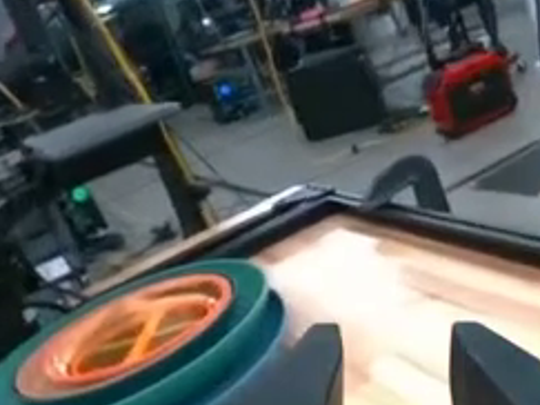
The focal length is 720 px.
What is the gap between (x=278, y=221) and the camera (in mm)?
812

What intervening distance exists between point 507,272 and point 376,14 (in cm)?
459.4

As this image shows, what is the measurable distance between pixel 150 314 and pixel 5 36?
683 mm

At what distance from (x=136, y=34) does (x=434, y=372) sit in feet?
17.42

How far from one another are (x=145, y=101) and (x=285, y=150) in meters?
3.50

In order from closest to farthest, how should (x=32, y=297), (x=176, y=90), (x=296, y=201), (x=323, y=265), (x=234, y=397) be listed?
(x=234, y=397) → (x=323, y=265) → (x=32, y=297) → (x=296, y=201) → (x=176, y=90)

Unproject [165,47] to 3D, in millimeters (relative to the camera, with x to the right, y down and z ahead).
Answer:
(-769, -1158, 5546)

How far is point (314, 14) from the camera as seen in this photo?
5045 mm

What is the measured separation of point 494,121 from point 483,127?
0.08 m

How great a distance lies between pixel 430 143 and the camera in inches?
154.02

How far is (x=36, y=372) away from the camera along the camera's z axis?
579 millimetres

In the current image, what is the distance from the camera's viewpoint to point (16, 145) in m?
0.62

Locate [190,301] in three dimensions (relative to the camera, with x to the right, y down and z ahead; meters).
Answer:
(-0.067, 0.085, 0.626)

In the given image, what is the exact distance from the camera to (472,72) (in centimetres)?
381.8

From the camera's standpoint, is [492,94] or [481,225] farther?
[492,94]

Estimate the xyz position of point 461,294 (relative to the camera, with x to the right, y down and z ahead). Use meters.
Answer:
(0.145, 0.070, 0.532)

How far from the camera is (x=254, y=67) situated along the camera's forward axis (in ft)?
18.32

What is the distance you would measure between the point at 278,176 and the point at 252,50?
5.245ft

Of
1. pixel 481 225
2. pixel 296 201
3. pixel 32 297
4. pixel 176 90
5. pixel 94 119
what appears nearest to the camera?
pixel 481 225

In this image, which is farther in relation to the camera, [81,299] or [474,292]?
[81,299]

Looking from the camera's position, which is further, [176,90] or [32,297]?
[176,90]

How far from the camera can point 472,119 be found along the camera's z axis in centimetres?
384.8

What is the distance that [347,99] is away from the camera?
15.066ft
